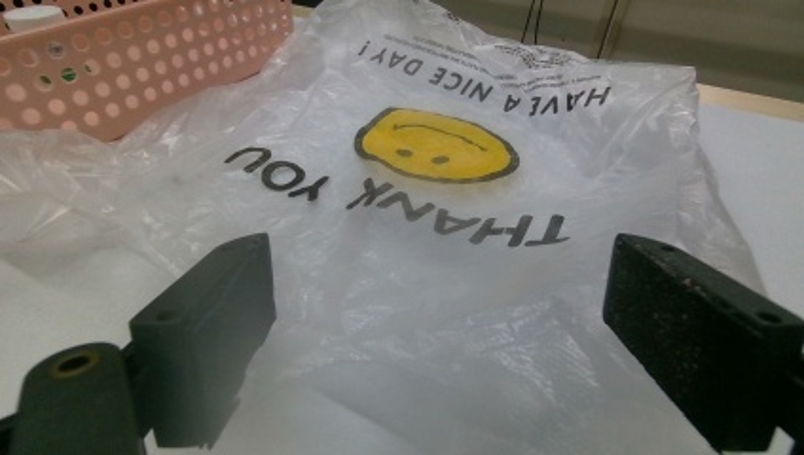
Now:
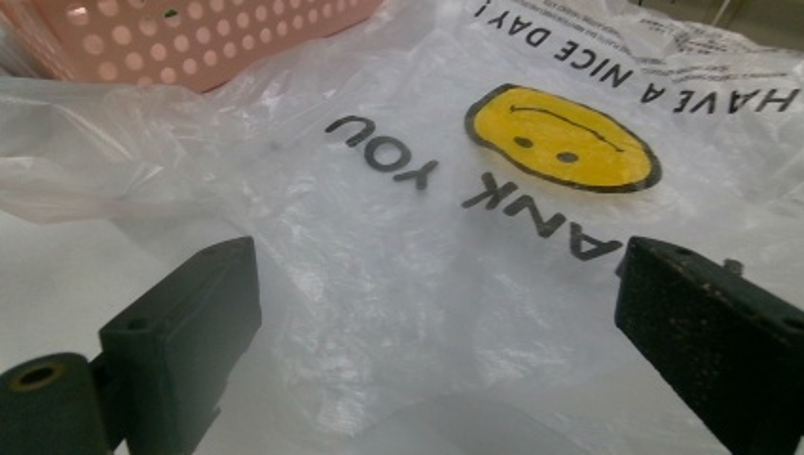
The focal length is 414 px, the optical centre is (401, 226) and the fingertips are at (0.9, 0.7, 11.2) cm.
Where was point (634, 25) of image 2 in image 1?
[489, 50]
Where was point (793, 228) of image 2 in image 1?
[617, 191]
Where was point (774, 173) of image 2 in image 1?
[601, 151]
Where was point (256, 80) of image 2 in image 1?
[159, 125]
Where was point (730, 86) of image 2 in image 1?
[565, 90]
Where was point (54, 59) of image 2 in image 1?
out of view
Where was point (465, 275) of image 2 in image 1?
[344, 261]
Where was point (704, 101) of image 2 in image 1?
[549, 104]
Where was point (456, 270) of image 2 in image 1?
[336, 258]
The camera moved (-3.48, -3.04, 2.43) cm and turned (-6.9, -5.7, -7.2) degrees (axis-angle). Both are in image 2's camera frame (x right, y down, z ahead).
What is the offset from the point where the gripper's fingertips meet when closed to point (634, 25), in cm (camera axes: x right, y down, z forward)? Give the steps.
Same point in image 1: (489, 50)
Lens distortion: small
Corrected for the turn = (489, 50) rotated by (6.9, 5.7, 7.2) degrees = (567, -2)
Shift in x = 567 - 634 = -67 px
Pixels from centre = 567 - 401 = 166 px
Depth = (focal length · move right - pixels from centre · move ahead) / shift = (414 · (-3.48) - 166 · 2.43) / (-67) = (-1440.72 - 403.38) / (-67) = -1844.1 / (-67) = 27.5 cm
Right of the camera ≈ 15.7 cm
Down from the camera ≈ -13.6 cm
From the fingertips = (right, down, depth) - fingertips = (15.7, -13.6, 27.5) - (0.9, 0.7, 11.2) = (14.8, -14.3, 16.3) cm
Between the fingers? no
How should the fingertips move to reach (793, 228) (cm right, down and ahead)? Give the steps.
Same point in image 1: (617, 191)
Lens distortion: small
Corrected for the turn = (617, 191) rotated by (6.9, 5.7, 7.2) degrees = (682, 169)
Shift in x = 682 - 793 = -111 px
Pixels from centre = 682 - 401 = 281 px
Depth = (focal length · move right - pixels from centre · move ahead) / shift = (414 · (-3.48) - 281 · 2.43) / (-111) = (-1440.72 - 682.83) / (-111) = -2123.55 / (-111) = 19.1 cm
Right of the camera ≈ 18.3 cm
Down from the camera ≈ 0.1 cm
From the fingertips = (right, down, depth) - fingertips = (18.3, 0.1, 19.1) - (0.9, 0.7, 11.2) = (17.4, -0.6, 7.9) cm
Between the fingers? no
